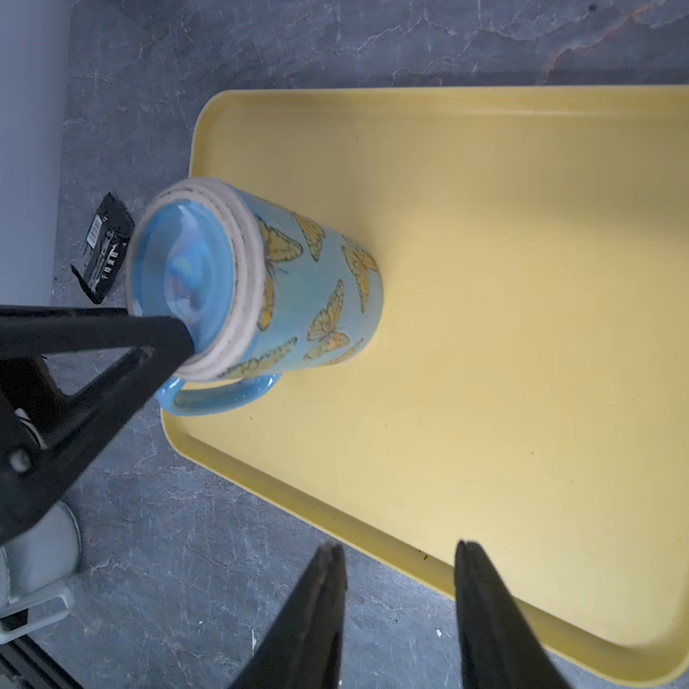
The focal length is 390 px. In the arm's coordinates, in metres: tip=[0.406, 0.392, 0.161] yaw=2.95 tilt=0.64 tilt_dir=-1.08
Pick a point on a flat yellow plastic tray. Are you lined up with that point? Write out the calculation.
Flat yellow plastic tray: pixel (576, 300)
Going straight down, the gripper lands at: (500, 438)
Error right in the picture ~ 0.041 m
Error up in the picture ~ 0.073 m
Picture right, in the arm's axes = (cos(yaw), sin(yaw)) = (cos(2.95), sin(2.95)) = (-0.982, 0.190)
Picture up, in the arm's axes = (-sin(yaw), cos(yaw)) = (-0.190, -0.982)
Move = error right * picture right + error up * picture up = 0.041 * (-0.982, 0.190) + 0.073 * (-0.190, -0.982) = (-0.054, -0.064) m
New position = tip + move = (0.406, 0.392) + (-0.054, -0.064) = (0.352, 0.328) m
Distance to move = sqrt((-0.054)**2 + (-0.064)**2) = 0.084 m
Lined up (within 0.02 m)? 0.084 >= 0.02, so no
